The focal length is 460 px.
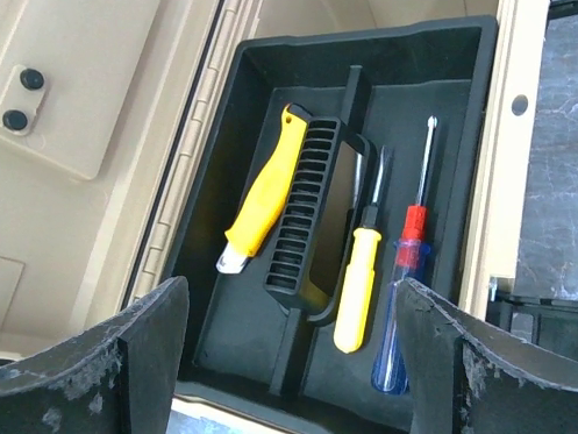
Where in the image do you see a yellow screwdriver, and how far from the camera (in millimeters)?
[359, 285], 299 millimeters

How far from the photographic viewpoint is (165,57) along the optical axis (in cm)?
38.7

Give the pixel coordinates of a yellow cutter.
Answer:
(257, 192)

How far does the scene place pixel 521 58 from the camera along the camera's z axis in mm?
277

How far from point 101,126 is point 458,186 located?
247 mm

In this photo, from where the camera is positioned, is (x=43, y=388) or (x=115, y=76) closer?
(x=43, y=388)

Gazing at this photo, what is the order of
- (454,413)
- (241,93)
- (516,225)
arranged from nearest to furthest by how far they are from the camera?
(454,413), (516,225), (241,93)

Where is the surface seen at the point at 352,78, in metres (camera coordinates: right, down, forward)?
(0.049, -0.106, 0.354)

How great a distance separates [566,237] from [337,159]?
23.0 cm

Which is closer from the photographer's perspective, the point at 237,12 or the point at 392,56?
the point at 392,56

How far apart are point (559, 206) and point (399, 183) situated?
17.6 centimetres

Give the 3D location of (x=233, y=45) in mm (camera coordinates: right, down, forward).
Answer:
(-47, -145, 394)

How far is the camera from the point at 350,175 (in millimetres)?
320

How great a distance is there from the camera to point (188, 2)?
39.8 centimetres

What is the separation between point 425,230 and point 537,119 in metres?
0.225

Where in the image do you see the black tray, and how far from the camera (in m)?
(225, 327), 0.350 m

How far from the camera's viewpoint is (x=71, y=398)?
72 mm

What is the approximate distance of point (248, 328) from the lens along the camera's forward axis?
0.341 meters

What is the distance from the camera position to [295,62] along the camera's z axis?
37.6 centimetres

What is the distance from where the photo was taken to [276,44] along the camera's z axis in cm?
36.8

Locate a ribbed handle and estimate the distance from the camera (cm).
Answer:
[311, 211], 29.8 cm
